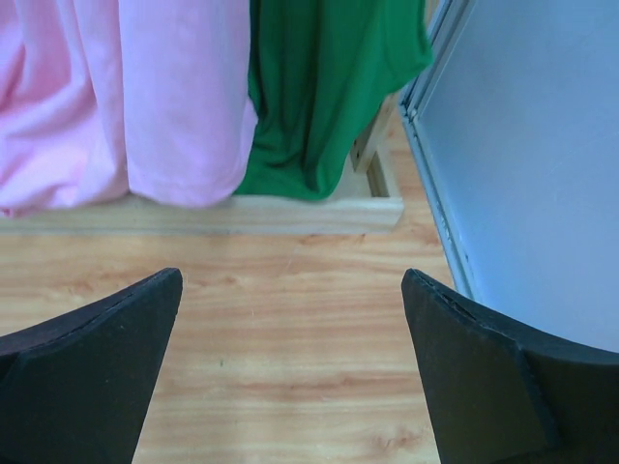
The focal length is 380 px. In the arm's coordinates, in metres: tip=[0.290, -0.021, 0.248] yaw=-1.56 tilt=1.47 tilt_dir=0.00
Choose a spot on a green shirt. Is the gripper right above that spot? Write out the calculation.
Green shirt: at (327, 58)
Going straight down, the gripper lands at: (259, 399)
Error right in the image ≈ 0.031 m
Error up in the image ≈ 0.239 m
Image right, in the arm's axes = (cos(yaw), sin(yaw)) = (cos(-1.56), sin(-1.56)) = (0.011, -1.000)
Image up, in the arm's axes = (-sin(yaw), cos(yaw)) = (1.000, 0.011)
Move = error right * image right + error up * image up = 0.031 * (0.011, -1.000) + 0.239 * (1.000, 0.011) = (0.239, -0.028) m
Goal = tip + move = (0.290, -0.021) + (0.239, -0.028) = (0.529, -0.049) m
Length of the move = sqrt(0.239^2 + (-0.028)^2) = 0.241 m
Lined up (within 0.02 m)? 0.241 >= 0.02, so no
